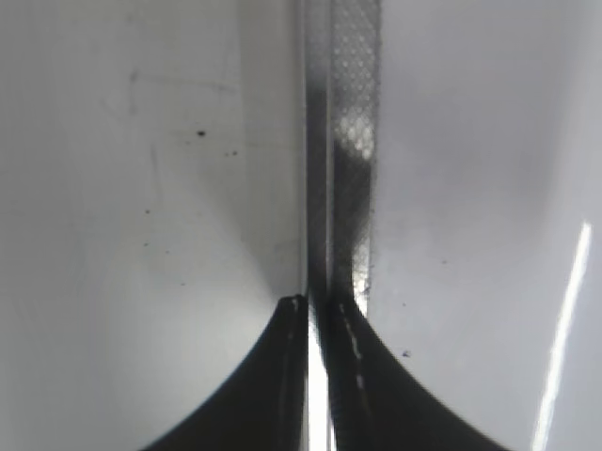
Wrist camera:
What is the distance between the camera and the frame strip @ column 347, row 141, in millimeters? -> 113 millimeters
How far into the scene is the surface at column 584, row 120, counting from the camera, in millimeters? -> 117 millimeters
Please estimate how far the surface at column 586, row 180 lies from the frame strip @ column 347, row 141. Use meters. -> 0.065 meters
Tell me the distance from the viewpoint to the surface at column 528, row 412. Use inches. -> 5.9 inches
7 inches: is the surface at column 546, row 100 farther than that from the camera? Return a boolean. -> false
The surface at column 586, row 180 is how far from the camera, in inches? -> 4.8 inches
